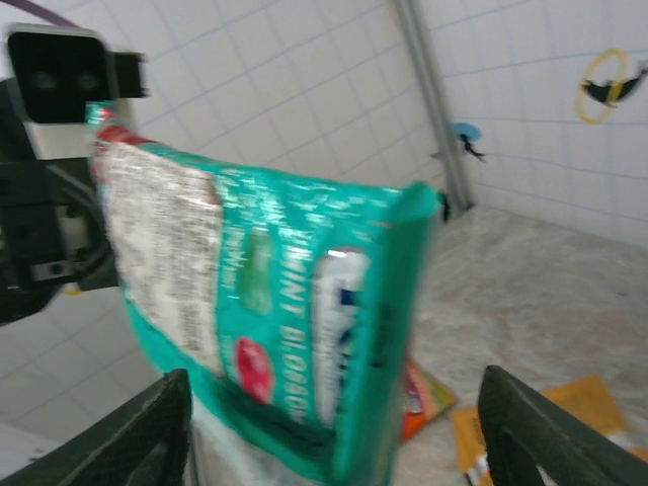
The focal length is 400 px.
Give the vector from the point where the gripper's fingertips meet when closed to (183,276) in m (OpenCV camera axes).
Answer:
(-0.039, -0.026, 0.006)

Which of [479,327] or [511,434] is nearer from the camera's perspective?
[511,434]

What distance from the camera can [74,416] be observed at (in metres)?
0.722

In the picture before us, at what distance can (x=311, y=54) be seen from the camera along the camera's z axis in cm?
70.7

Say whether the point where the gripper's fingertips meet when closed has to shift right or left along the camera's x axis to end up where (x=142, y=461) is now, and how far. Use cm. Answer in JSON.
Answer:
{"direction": "left", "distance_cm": 3.5}

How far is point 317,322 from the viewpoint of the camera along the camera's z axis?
7.1cm

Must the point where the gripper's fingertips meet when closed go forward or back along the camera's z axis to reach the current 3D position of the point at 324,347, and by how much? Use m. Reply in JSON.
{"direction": "back", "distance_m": 0.023}

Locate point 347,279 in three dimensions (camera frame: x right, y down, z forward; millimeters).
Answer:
(3, 6, 64)

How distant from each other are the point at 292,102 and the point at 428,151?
326mm

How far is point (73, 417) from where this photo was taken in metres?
0.721

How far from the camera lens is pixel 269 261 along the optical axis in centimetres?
7.6

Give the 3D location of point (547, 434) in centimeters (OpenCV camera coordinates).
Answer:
(3.6, 3.1, 6.4)

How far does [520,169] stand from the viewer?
2.420 feet

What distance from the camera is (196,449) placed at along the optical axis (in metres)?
0.618

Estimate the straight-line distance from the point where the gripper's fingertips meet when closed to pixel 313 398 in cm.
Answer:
1.9

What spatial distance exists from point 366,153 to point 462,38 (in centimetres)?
26.4

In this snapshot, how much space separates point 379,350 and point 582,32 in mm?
624

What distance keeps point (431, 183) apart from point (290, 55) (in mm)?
413

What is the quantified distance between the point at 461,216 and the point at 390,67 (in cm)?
34.6

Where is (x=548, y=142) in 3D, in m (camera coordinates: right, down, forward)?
(0.366, -0.168, 0.652)

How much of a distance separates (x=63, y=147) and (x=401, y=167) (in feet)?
2.360

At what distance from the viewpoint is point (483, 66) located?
2.233ft

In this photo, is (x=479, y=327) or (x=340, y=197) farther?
(x=479, y=327)

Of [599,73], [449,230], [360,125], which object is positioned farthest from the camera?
[449,230]

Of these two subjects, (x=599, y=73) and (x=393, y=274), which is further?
(x=599, y=73)

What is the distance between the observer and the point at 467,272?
70.3cm

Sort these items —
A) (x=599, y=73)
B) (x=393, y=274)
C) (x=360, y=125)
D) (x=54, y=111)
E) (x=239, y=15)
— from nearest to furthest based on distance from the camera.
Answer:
1. (x=393, y=274)
2. (x=54, y=111)
3. (x=599, y=73)
4. (x=239, y=15)
5. (x=360, y=125)
